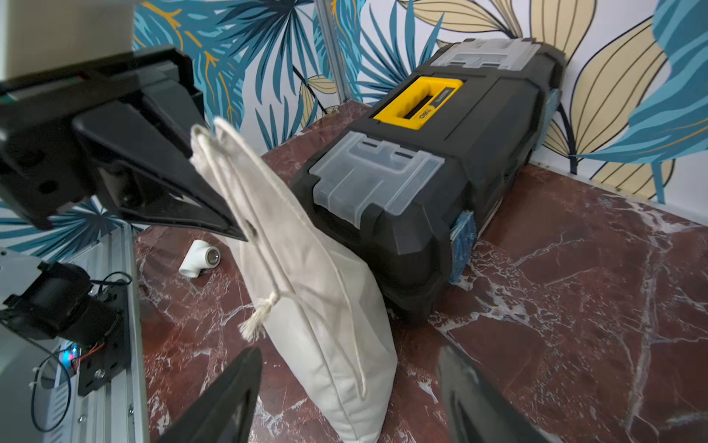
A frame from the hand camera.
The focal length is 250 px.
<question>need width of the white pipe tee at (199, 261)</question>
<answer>0.057 meters</answer>
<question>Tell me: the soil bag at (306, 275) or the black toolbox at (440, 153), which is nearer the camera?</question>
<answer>the soil bag</answer>
